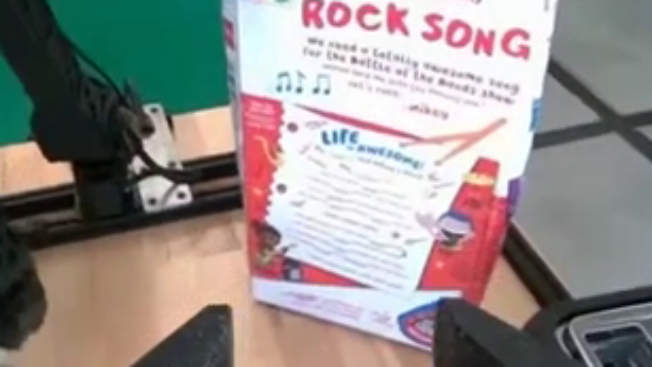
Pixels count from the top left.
### Does the camera see the spot at 644,293 at a greater distance than the spot at 279,340? (yes/no)
No

### Does the camera see the spot at 342,11 at a greater distance than the spot at 591,251? (yes/no)
No

### Does the camera see the spot at 153,329 at a greater distance than the spot at 474,85? (yes/no)
Yes

### Find the depth of the spot at 198,274. Give it in millimetres. Just the number.
656

